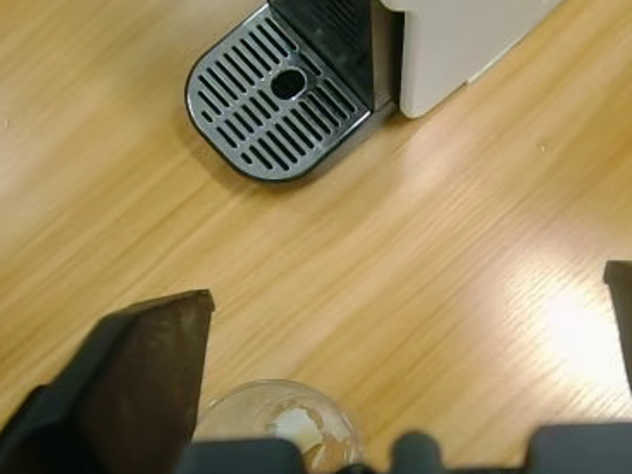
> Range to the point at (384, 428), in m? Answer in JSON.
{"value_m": 0.267}
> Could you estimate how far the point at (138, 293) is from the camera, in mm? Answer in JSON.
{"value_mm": 302}
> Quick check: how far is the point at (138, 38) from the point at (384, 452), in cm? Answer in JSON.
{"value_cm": 27.7}
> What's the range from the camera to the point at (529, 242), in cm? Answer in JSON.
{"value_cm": 28.5}
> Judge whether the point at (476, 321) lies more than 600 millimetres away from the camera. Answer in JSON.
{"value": false}
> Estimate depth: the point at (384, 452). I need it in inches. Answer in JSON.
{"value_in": 10.4}
